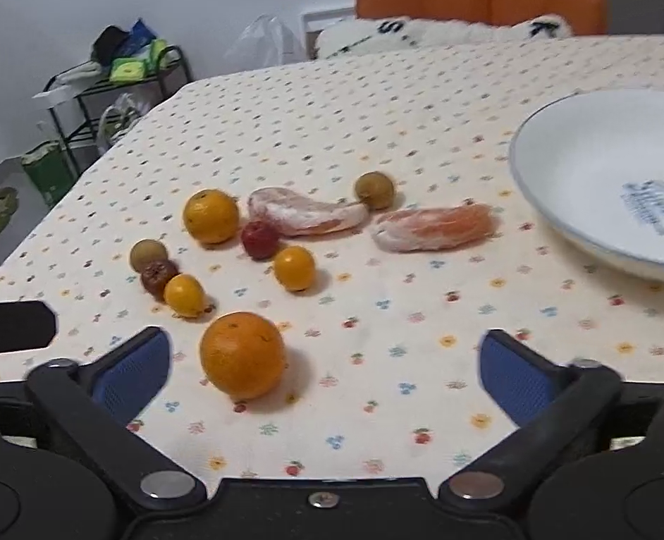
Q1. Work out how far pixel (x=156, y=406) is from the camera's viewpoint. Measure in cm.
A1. 25.7 cm

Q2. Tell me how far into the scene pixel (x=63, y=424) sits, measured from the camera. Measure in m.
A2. 0.069 m

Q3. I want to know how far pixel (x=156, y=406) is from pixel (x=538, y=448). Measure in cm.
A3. 22.9 cm

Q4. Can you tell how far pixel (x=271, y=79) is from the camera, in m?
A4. 0.602 m

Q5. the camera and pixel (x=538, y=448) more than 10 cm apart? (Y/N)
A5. N

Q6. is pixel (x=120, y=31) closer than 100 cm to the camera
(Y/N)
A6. N

